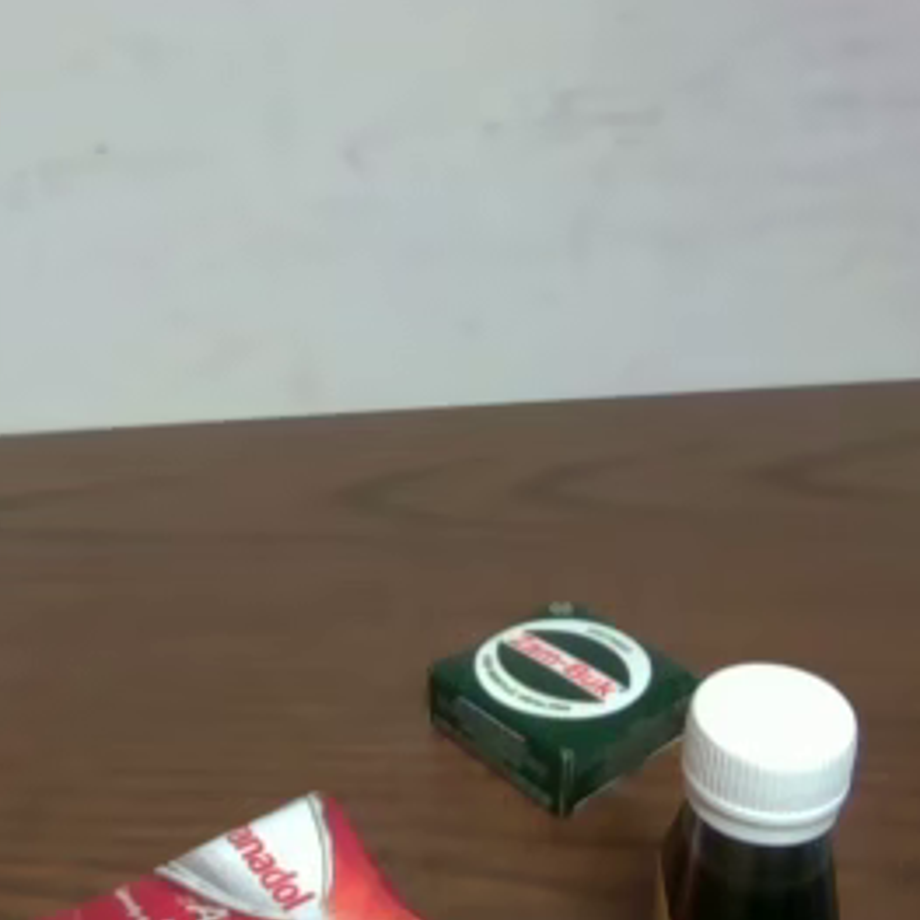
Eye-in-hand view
Operator: Can you estimate how wide the white ribbed cap at pixel (767, 722) actually is?
Robot: 1.2 inches
